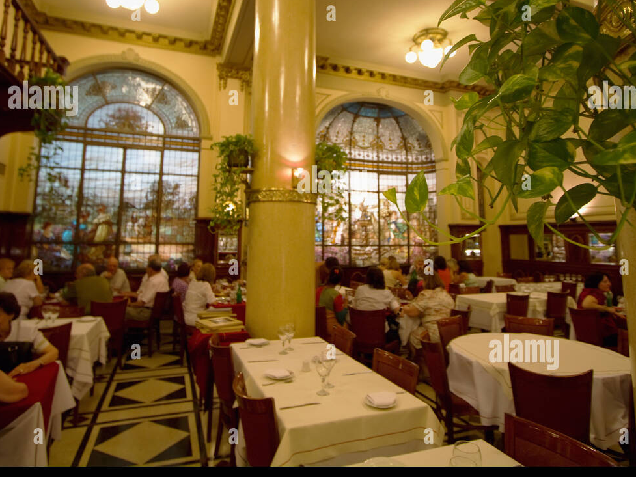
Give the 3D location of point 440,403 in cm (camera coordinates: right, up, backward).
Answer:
(99, -131, -330)

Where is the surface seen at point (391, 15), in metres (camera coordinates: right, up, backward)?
(1.52, 4.61, -8.03)

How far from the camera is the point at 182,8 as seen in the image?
800 cm

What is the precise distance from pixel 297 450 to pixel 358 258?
9.71 metres

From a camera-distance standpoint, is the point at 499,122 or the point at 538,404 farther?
the point at 538,404

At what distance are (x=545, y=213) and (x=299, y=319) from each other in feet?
11.2

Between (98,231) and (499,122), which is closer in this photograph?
(499,122)

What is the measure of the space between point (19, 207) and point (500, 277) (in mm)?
9975

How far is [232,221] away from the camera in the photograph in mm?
4336

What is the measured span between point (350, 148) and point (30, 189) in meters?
7.95

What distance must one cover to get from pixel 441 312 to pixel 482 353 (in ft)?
4.21

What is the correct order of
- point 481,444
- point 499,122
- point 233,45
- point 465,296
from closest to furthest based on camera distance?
point 499,122, point 481,444, point 465,296, point 233,45

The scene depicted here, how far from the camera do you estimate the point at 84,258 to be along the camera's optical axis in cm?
850

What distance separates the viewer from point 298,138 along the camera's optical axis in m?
3.91

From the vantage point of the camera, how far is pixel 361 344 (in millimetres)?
4597

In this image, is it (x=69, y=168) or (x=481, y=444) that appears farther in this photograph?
(x=69, y=168)

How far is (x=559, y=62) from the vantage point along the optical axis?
527 mm

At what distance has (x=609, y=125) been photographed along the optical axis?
522 millimetres

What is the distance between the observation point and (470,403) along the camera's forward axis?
3004 millimetres

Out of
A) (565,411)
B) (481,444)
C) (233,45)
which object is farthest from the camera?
(233,45)

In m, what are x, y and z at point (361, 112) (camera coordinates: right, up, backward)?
(1.37, 3.93, -12.34)

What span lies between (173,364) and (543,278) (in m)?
8.15

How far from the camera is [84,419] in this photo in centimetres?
386
